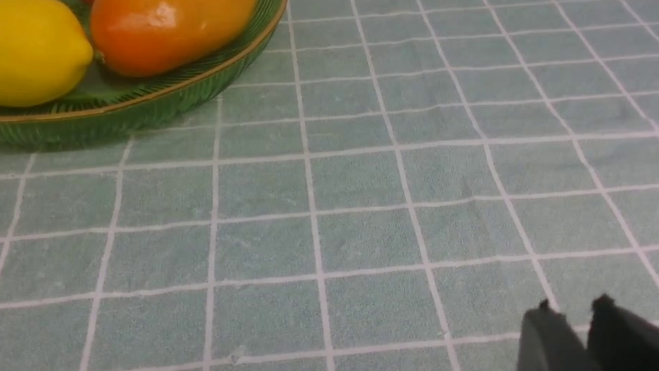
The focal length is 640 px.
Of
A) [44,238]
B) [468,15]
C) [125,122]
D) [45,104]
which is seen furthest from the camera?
[468,15]

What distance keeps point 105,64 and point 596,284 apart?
0.287 meters

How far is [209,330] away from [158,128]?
144 mm

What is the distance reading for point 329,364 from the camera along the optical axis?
0.802 ft

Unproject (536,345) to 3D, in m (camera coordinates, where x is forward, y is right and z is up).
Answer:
(0.096, 0.031, -0.024)

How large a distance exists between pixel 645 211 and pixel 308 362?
176 millimetres

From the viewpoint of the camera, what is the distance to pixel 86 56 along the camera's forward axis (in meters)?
0.365

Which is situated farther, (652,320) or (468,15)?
(468,15)

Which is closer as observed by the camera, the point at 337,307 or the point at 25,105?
the point at 337,307

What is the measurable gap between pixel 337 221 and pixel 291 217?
0.89 inches

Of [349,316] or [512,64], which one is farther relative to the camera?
[512,64]

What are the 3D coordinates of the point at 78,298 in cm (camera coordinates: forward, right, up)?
(27.2, -10.6, -4.8)

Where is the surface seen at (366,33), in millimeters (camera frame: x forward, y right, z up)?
(437, 25, 103)

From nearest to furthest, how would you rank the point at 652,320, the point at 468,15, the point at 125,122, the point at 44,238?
the point at 652,320, the point at 44,238, the point at 125,122, the point at 468,15

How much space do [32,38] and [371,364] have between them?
0.802 ft

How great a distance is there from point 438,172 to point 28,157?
21.6cm

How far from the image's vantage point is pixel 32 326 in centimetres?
26.1

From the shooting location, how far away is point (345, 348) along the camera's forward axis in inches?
9.84

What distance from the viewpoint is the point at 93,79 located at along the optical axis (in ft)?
1.312

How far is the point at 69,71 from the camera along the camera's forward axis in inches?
14.15

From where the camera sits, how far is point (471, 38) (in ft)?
1.401

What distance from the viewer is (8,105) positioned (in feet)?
1.171

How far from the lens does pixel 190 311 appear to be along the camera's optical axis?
0.265 meters
